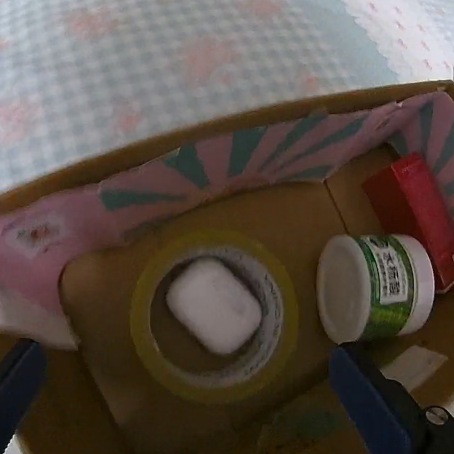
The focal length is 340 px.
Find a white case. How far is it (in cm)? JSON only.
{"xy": [214, 304], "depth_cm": 19.6}
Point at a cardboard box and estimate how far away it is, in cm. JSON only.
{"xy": [398, 92], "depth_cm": 16.1}
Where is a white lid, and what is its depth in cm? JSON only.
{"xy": [423, 284], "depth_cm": 16.9}
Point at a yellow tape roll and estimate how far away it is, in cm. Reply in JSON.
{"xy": [277, 356], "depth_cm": 17.8}
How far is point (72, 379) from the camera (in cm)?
16.9
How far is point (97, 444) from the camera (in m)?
0.16
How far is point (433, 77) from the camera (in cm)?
27.6
